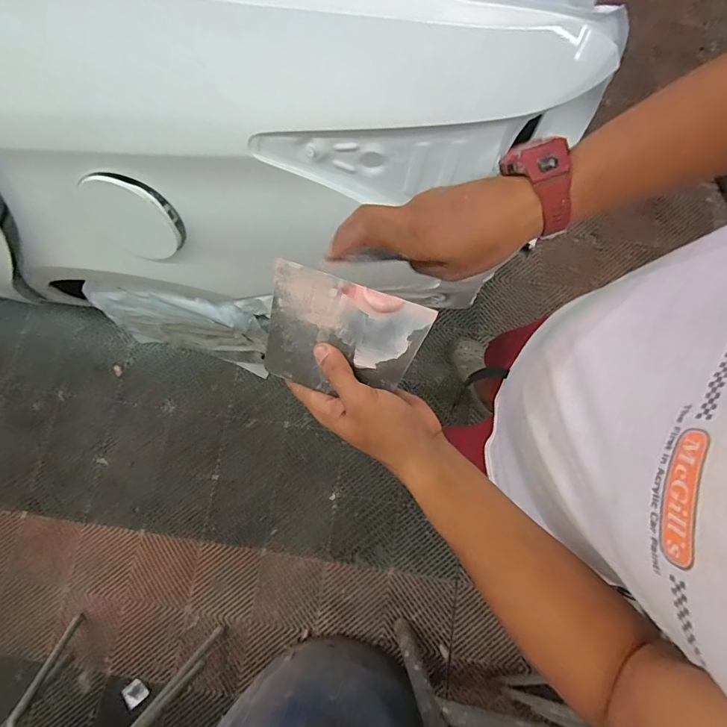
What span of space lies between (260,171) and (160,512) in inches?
48.54

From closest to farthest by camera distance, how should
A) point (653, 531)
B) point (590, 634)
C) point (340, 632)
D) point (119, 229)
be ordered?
point (653, 531)
point (590, 634)
point (119, 229)
point (340, 632)

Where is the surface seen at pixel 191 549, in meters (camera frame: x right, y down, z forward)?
(-0.549, 0.594, 1.389)

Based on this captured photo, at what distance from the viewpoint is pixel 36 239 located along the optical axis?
0.77 meters

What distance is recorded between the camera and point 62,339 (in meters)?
1.54

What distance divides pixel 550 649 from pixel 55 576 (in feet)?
5.24

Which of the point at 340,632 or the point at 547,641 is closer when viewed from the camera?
the point at 547,641

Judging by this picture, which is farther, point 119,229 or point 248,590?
point 248,590

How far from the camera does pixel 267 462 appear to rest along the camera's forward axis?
1.42 m

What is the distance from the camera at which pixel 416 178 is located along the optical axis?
617mm

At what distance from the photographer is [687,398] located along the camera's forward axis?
0.25 meters

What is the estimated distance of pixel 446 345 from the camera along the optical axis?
4.830 feet

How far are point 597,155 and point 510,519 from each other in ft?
0.98

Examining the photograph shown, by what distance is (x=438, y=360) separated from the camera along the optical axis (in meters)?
1.48

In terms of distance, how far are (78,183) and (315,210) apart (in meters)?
0.35

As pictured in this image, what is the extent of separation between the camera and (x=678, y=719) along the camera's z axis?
244 millimetres

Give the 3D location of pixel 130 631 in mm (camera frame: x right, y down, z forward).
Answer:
(-717, 822, 1337)

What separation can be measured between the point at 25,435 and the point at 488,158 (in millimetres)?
1693

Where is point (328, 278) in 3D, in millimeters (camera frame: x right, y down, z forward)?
(-30, -74, 376)

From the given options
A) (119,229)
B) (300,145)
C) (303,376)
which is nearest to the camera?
(303,376)

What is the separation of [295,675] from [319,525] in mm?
444

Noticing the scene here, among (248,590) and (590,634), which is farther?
(248,590)

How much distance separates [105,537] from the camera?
1.40m
